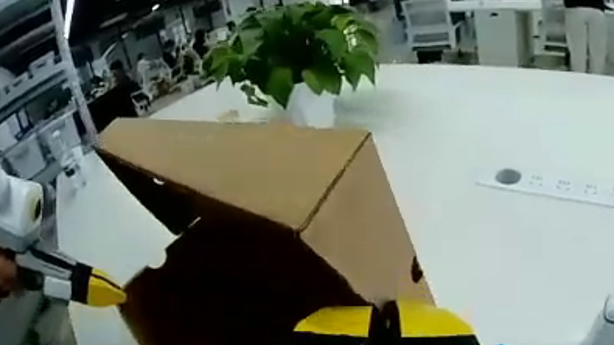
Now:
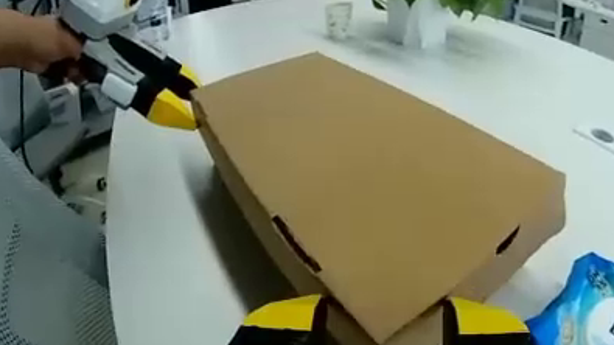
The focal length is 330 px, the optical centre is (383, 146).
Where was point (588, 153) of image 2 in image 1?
[494, 202]
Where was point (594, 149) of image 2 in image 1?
[500, 197]
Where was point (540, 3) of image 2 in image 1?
[428, 19]
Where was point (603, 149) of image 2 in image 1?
[510, 193]
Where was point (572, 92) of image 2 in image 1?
[470, 131]
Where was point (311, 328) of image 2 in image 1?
on the gripper
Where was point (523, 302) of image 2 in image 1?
out of view
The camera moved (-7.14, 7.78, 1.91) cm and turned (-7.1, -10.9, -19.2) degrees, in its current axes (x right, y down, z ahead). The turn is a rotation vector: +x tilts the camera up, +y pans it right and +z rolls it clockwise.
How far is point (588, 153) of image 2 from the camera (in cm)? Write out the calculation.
Match in image 1: (494, 202)
Lens distortion: too large to triangulate
Depth by eye ≈ 37.5 cm
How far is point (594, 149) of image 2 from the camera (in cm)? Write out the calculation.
Match in image 1: (500, 197)
Lens distortion: too large to triangulate
Depth by eye ≈ 38.0 cm
